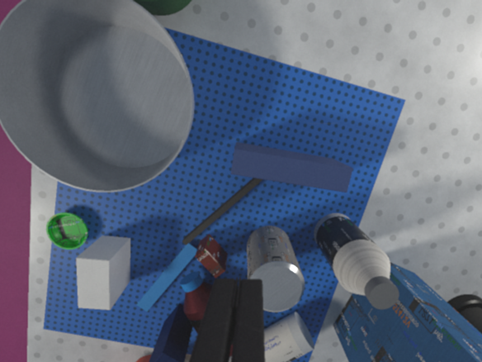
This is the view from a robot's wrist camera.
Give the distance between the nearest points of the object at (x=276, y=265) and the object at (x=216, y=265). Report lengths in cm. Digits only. 3.1
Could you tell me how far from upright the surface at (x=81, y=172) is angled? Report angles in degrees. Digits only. 8
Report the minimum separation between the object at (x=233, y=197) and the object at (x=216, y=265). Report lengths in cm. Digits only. 1.2
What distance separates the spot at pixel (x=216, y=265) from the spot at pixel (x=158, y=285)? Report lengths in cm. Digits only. 11.8
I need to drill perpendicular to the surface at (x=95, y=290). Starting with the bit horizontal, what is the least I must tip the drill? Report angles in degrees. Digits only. 90
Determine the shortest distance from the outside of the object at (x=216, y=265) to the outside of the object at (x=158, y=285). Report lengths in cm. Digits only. 0.9
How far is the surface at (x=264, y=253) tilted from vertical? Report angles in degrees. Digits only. 0
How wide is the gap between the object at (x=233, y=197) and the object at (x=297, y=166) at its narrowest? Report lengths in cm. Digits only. 0.6
